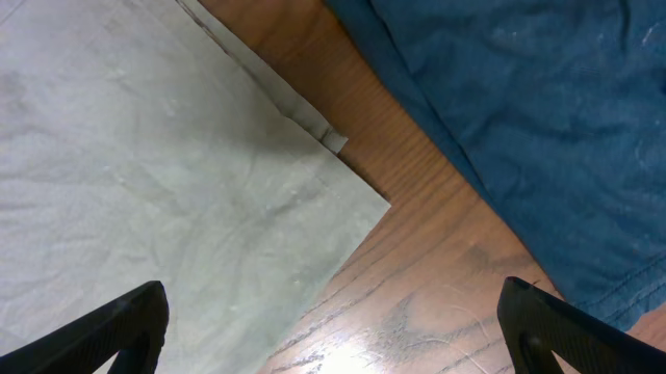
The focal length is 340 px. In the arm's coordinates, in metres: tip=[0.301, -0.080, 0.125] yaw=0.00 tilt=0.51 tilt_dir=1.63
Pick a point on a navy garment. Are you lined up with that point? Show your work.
Navy garment: at (526, 78)
Going straight down, the gripper lands at: (336, 252)
Gap right in the picture ≈ 0.128 m
Gap up in the picture ≈ 0.119 m
Picture right, in the arm's axes = (cos(yaw), sin(yaw)) = (cos(0.00), sin(0.00)) = (1.000, 0.000)
Picture up, in the arm's axes = (-sin(yaw), cos(yaw)) = (0.000, 1.000)
Move = gap right × picture right + gap up × picture up = 0.128 × (1.000, 0.000) + 0.119 × (0.000, 1.000) = (0.128, 0.119) m
New position = tip + move = (0.301, -0.080) + (0.128, 0.119) = (0.429, 0.039) m
Distance to move = √(0.128² + 0.119²) = 0.175 m
Lined up (within 0.02 m)? 0.175 ≥ 0.02, so no
